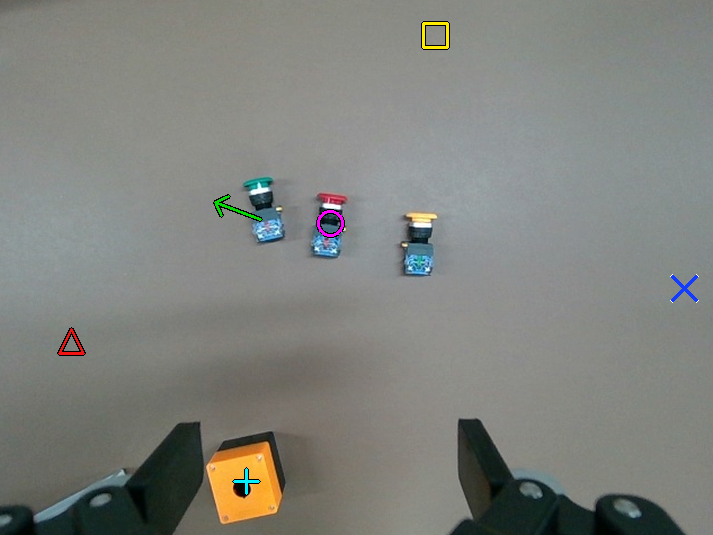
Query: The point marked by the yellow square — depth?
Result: It's roughly 548 mm from the lens.
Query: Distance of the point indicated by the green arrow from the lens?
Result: Looks like 566 mm.
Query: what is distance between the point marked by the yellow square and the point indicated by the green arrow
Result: I get 351 mm.
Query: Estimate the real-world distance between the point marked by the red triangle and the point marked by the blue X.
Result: Somewhere around 817 mm.
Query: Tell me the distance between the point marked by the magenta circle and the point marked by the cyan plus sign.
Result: roughly 332 mm
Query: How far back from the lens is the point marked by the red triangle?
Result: Close to 581 mm.
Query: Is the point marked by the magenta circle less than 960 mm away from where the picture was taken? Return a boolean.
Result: True
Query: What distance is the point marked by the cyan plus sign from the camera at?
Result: Estimated at 525 mm.
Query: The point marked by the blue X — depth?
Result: 565 mm, roughly.
